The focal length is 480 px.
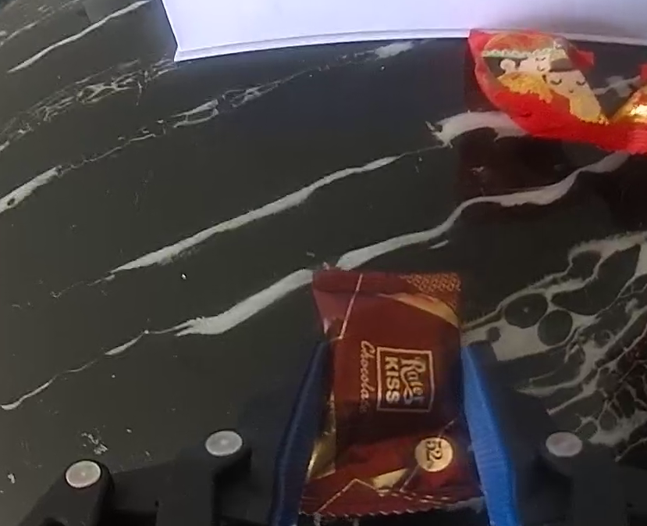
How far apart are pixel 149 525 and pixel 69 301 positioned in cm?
10.5

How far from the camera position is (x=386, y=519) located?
11.4 cm

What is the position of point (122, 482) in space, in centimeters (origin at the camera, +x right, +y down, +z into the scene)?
(-3.6, 3.8, 7.2)

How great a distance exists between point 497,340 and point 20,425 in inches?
6.19

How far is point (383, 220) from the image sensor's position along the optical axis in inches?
5.91

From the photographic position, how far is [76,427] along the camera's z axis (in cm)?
13.2

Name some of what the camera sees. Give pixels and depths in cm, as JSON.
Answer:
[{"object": "black bench", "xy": [100, 159], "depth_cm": 17.4}]

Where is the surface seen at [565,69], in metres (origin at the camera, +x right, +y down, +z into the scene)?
(0.079, -0.064, 0.135)

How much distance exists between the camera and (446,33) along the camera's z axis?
0.18 meters

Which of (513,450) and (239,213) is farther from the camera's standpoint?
(239,213)

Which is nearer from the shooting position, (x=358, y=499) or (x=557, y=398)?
(x=358, y=499)

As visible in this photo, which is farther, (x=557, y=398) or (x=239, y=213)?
(x=239, y=213)

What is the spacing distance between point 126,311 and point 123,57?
128mm

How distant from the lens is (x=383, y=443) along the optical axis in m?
0.10

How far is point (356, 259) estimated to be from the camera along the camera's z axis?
146mm

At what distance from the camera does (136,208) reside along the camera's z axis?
16.2 cm

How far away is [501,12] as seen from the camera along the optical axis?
170 millimetres

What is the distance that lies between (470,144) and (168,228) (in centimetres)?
10.9
